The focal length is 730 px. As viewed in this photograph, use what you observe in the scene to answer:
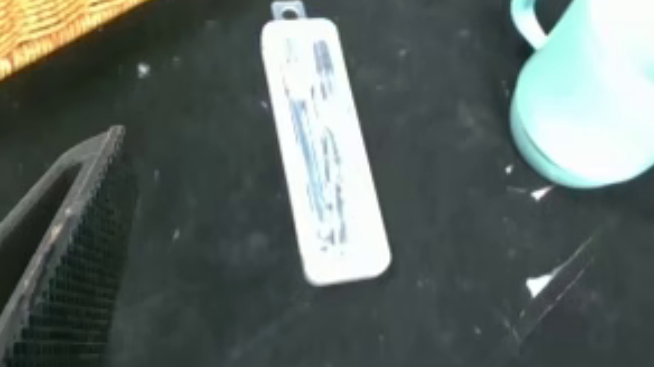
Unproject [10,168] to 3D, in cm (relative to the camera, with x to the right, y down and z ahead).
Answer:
(-12.9, -0.6, 29.8)

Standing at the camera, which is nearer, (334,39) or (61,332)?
(61,332)

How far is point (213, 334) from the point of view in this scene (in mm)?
289

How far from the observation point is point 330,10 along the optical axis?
0.361m

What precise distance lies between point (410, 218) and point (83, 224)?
0.239m

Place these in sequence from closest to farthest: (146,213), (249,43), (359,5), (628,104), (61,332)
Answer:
1. (61,332)
2. (628,104)
3. (146,213)
4. (249,43)
5. (359,5)

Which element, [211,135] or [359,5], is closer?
[211,135]

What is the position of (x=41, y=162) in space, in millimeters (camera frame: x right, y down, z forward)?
(-118, -9, 301)

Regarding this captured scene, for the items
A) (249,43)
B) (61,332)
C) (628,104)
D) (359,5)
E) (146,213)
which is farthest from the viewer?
(359,5)

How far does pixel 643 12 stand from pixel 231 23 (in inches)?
7.40

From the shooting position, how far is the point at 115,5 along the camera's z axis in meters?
0.329

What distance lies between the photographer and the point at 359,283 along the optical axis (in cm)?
30.9

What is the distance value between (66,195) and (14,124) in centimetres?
22.6

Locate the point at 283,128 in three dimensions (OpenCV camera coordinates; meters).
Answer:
(-0.019, -0.025, 0.326)

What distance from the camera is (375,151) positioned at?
0.335 metres

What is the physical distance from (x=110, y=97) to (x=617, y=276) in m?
0.245

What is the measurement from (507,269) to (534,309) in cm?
2.1

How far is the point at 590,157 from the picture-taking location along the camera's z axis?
317 millimetres

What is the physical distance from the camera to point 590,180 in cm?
33.5

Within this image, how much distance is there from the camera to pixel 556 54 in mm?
307

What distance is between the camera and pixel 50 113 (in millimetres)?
311

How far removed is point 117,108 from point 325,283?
0.388 feet

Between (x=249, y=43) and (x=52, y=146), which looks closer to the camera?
(x=52, y=146)
